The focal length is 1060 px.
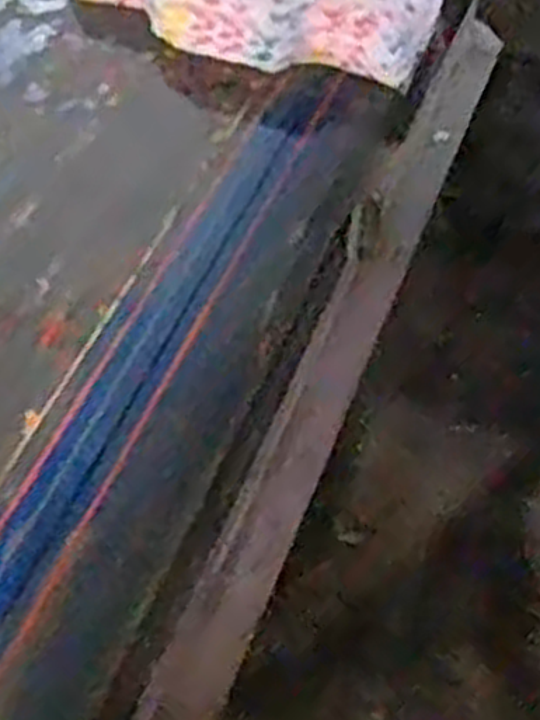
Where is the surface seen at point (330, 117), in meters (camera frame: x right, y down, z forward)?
(0.054, -0.211, 0.957)

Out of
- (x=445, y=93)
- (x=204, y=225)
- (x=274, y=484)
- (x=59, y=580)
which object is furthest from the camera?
(x=445, y=93)

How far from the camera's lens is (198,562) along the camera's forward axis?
692mm

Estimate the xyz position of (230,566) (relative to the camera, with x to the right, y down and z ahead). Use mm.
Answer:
(-26, 136, 698)

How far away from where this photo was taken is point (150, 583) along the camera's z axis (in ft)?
2.225

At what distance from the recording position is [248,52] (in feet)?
3.269

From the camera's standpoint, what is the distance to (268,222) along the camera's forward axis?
2.921 ft

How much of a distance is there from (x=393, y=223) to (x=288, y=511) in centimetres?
28.3

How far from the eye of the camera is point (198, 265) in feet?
2.831

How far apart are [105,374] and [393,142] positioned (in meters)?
0.355

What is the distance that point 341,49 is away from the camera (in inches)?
39.58

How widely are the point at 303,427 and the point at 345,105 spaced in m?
0.347

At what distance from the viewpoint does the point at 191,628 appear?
678 mm

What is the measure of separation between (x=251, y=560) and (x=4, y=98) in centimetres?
49.5

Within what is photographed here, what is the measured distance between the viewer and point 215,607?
68.8 cm

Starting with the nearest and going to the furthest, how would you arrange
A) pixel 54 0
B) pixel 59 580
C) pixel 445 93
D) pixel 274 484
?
1. pixel 59 580
2. pixel 274 484
3. pixel 445 93
4. pixel 54 0

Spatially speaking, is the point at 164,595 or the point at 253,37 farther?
the point at 253,37

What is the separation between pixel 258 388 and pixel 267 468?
58 millimetres

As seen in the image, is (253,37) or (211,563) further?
(253,37)

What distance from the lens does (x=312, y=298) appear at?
32.49 inches

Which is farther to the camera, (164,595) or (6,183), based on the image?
(6,183)

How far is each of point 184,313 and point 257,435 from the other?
0.135 meters

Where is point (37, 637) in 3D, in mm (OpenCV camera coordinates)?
(-139, 166, 637)
